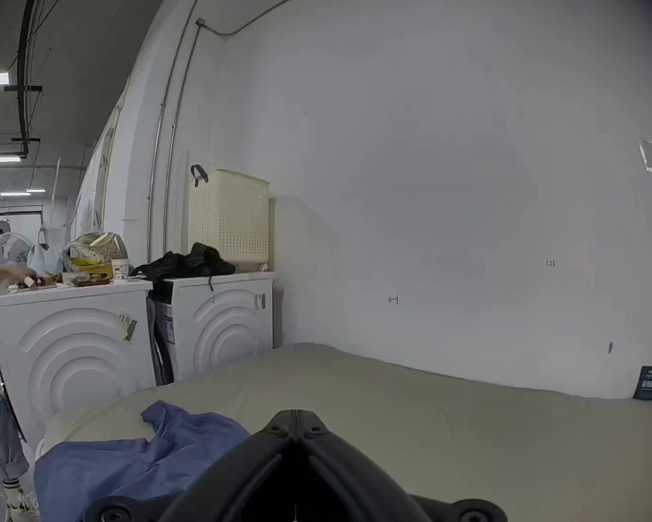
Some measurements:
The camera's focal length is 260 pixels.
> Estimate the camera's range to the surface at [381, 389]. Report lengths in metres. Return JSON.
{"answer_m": 0.79}
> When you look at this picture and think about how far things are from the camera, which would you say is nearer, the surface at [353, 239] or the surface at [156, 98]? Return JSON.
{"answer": "surface at [353, 239]"}
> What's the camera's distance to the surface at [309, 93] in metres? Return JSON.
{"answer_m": 1.38}
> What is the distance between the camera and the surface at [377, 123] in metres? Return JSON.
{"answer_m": 1.15}
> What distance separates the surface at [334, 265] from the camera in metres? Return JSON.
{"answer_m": 1.27}
